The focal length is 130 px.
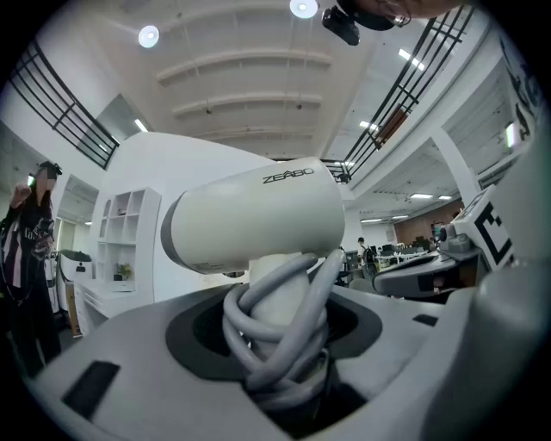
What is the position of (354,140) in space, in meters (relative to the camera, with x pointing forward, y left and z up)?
(4.407, -3.247, 3.297)

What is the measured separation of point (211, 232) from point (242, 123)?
569.4 centimetres

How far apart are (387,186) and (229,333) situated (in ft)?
14.302

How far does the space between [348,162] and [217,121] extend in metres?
4.819

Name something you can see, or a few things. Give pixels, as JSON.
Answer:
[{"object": "cord coils", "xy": [280, 345]}]

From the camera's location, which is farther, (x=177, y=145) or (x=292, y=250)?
(x=177, y=145)

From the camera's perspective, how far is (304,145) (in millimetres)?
5474

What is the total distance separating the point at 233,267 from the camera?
0.330 ft

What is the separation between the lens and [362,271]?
353.7cm

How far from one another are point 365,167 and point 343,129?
8.557 ft

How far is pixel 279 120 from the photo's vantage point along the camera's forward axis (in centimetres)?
425.2

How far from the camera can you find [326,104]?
3620mm

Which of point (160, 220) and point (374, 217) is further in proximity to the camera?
point (374, 217)

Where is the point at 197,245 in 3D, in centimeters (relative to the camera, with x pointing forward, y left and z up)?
(9.5, 6.3, -2.0)

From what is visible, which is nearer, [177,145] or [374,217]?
[177,145]

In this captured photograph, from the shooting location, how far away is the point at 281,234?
8.9 centimetres

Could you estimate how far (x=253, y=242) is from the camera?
0.092m

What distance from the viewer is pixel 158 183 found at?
1.396 m
